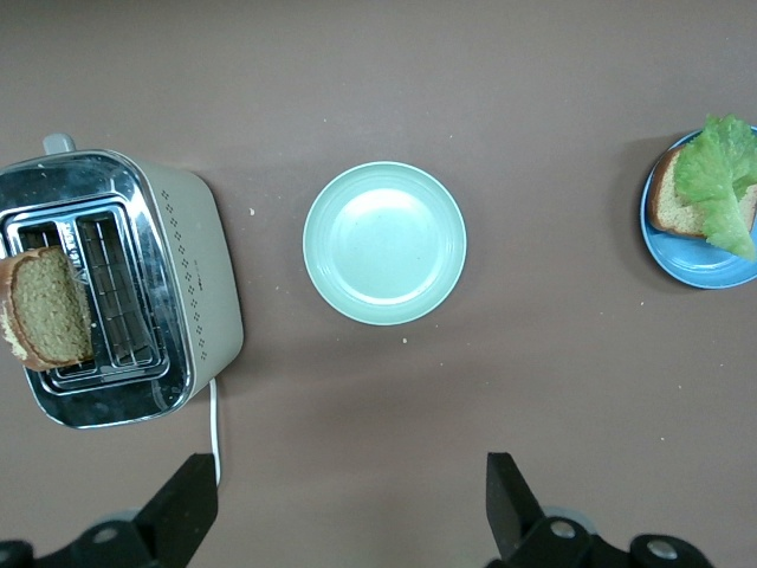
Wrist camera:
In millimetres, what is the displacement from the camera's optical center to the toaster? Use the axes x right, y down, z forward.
(-215, -56, 397)
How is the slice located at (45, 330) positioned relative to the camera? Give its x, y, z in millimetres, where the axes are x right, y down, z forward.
(-286, 36, 386)
